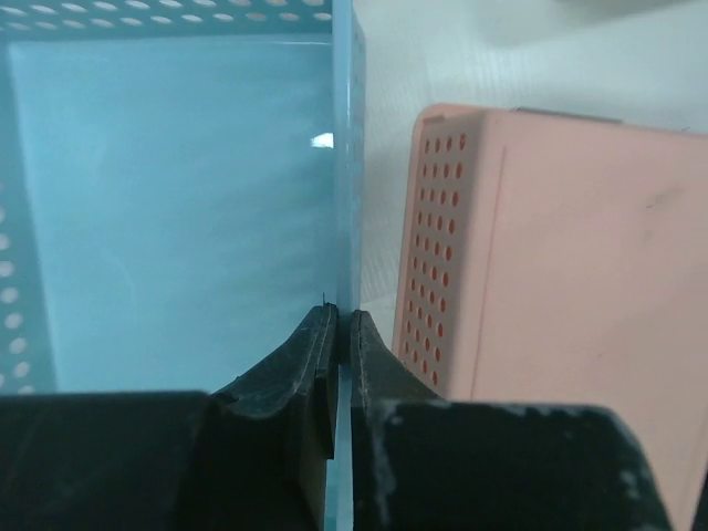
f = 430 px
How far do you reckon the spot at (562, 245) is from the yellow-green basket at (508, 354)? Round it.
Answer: I can't see the yellow-green basket here.
